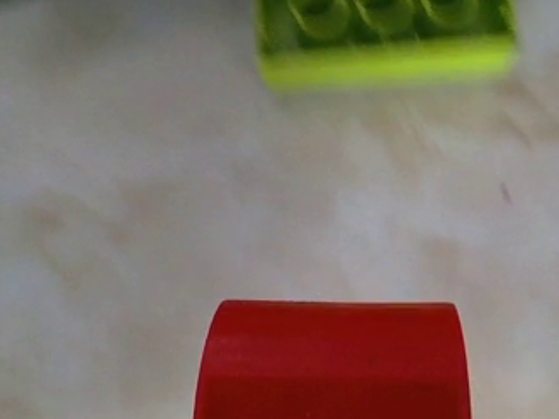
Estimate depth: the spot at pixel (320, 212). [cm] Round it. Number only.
18

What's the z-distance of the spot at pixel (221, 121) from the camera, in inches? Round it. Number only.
7

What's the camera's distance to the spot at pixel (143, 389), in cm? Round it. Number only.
18

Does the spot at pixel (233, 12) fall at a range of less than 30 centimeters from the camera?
yes

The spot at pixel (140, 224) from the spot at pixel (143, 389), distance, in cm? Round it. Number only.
4

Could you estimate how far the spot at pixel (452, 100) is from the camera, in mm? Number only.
180

